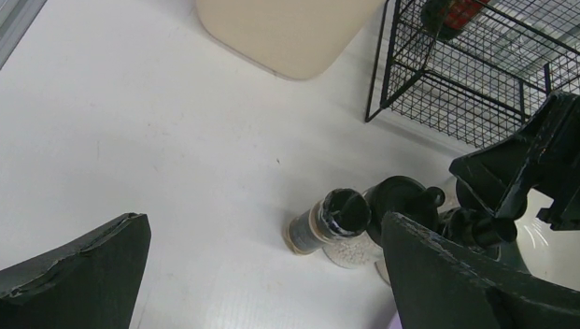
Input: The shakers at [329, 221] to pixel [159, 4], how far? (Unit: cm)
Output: 33.3
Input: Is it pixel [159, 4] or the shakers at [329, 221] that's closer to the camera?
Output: shakers at [329, 221]
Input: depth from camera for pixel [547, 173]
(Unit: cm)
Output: 30.5
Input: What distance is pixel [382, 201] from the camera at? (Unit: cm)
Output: 33.2
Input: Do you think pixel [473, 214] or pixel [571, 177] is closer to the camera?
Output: pixel [571, 177]
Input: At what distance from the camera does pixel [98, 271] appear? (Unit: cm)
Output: 10.3
